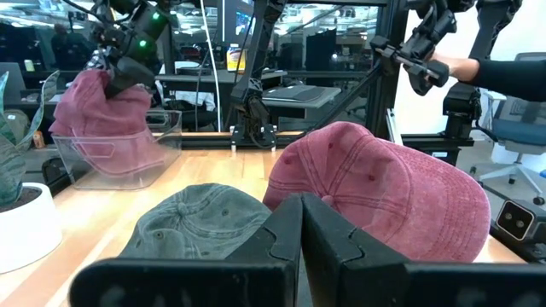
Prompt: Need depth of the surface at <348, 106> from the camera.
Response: approximately 30.5 inches

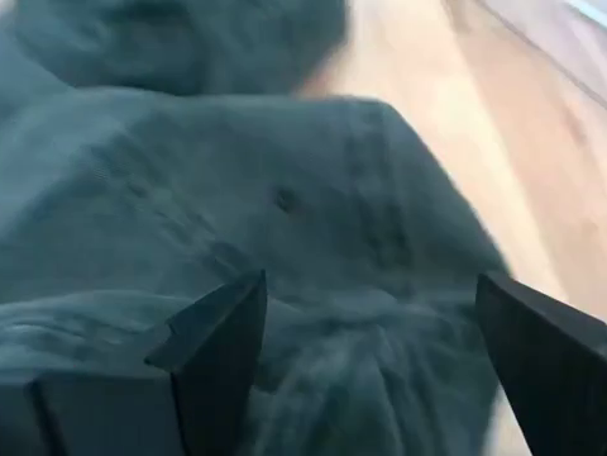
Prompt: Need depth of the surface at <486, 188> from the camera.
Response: approximately 9.3 inches

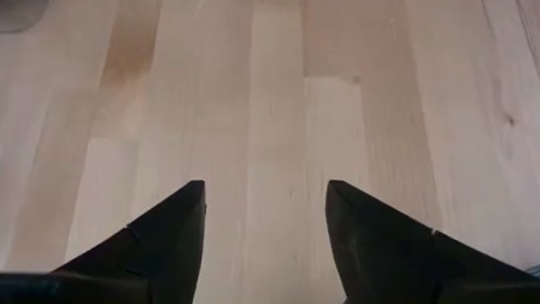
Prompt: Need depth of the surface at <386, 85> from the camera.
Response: approximately 13.4 inches

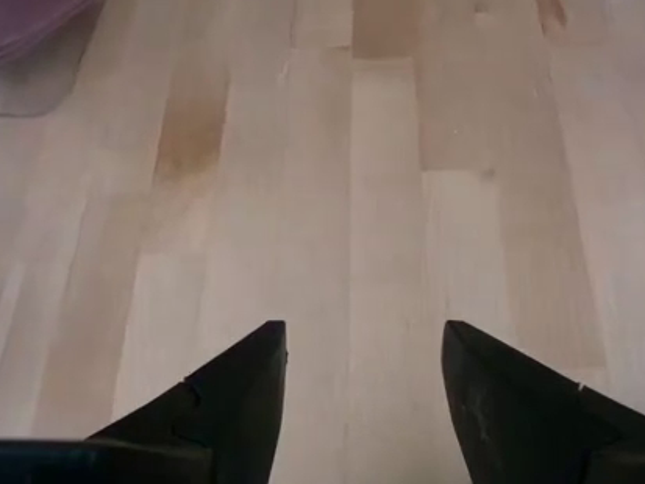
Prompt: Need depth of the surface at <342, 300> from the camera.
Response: approximately 12.1 inches

